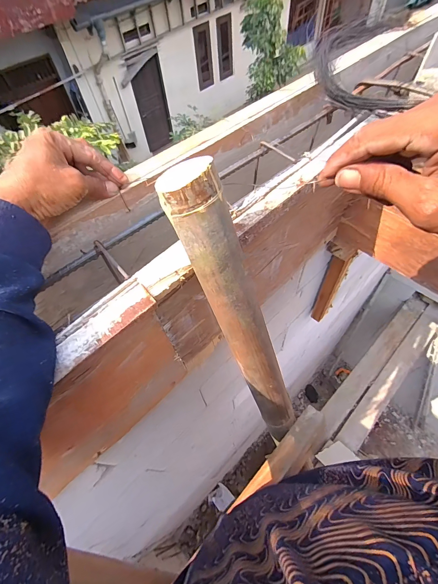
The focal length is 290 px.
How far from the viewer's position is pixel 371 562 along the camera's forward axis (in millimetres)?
191

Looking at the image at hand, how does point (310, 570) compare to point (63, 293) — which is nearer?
point (310, 570)

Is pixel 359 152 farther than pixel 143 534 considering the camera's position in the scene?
No

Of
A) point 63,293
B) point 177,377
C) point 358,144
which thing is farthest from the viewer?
point 177,377

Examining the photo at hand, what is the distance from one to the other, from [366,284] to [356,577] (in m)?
2.694

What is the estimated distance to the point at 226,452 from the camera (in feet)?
7.499

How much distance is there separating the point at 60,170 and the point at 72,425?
31.6 centimetres

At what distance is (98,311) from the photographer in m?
0.282

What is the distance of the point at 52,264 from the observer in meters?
0.345

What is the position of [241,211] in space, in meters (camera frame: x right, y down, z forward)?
(0.027, -0.096, 0.342)

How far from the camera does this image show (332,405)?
2033 millimetres

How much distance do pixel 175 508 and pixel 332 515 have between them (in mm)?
2260

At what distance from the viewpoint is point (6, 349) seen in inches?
8.25

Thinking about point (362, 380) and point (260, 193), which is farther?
point (362, 380)

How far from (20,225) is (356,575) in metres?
0.366

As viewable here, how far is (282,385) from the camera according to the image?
1.440ft

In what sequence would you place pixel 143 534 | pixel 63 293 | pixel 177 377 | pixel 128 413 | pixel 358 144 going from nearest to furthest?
pixel 358 144
pixel 63 293
pixel 128 413
pixel 177 377
pixel 143 534

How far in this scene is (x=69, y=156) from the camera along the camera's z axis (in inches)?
12.05

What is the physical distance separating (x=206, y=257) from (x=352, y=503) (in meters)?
0.254

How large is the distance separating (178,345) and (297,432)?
0.266 meters

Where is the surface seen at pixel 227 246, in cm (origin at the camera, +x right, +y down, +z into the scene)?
(0.8, -4.2, 26.1)

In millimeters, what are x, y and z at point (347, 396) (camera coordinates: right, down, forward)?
(921, 752, 2057)

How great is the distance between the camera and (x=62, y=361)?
25.9cm
